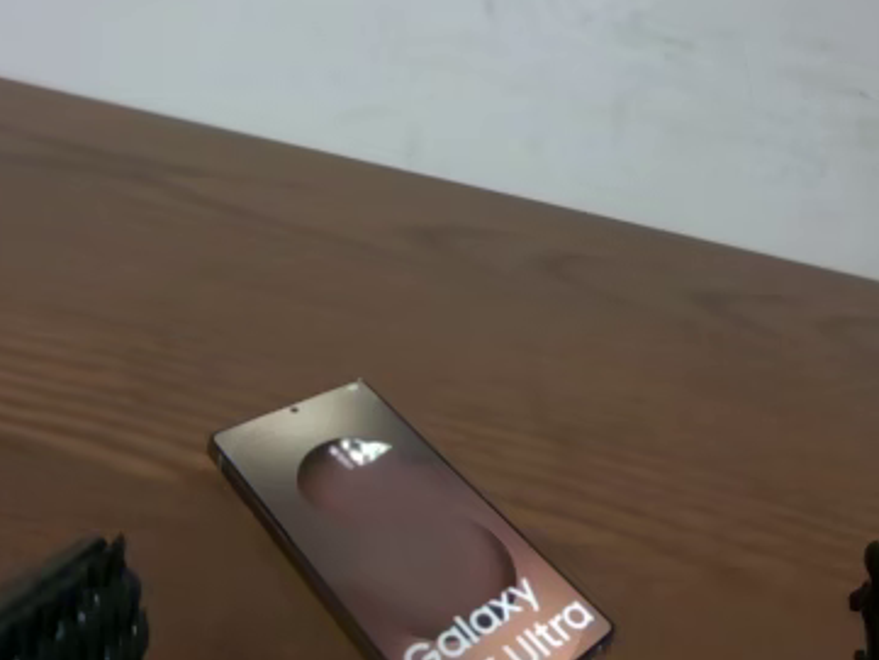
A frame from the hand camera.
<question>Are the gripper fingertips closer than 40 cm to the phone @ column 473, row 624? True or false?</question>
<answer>True.</answer>
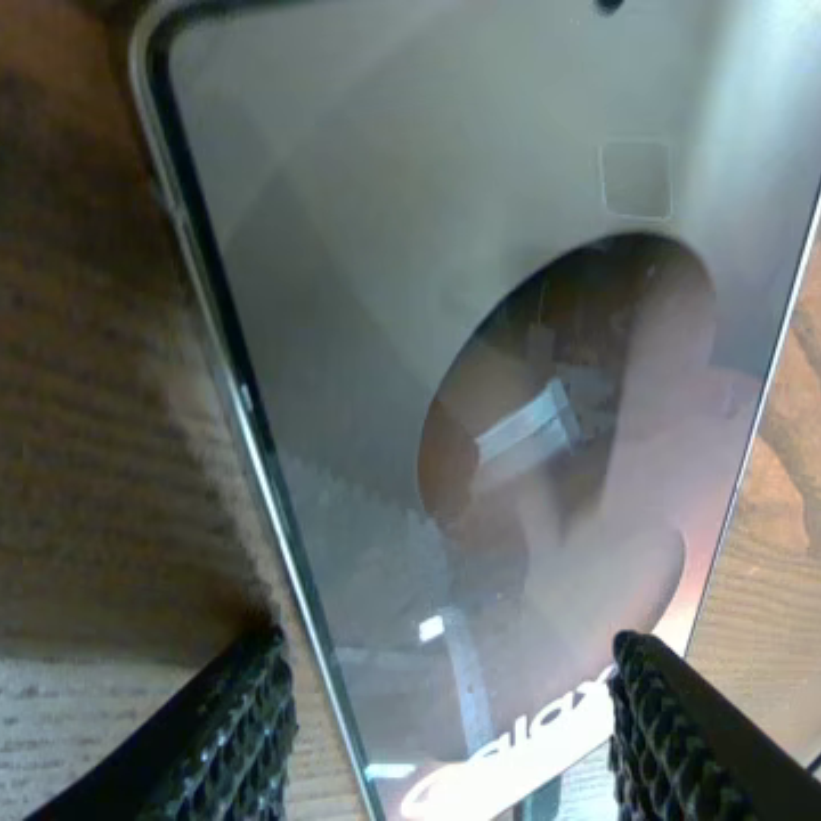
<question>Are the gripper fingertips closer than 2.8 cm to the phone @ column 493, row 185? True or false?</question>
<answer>False.</answer>
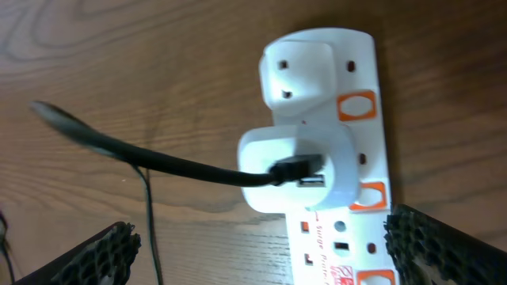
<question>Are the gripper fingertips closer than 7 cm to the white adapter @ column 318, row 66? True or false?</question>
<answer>False.</answer>
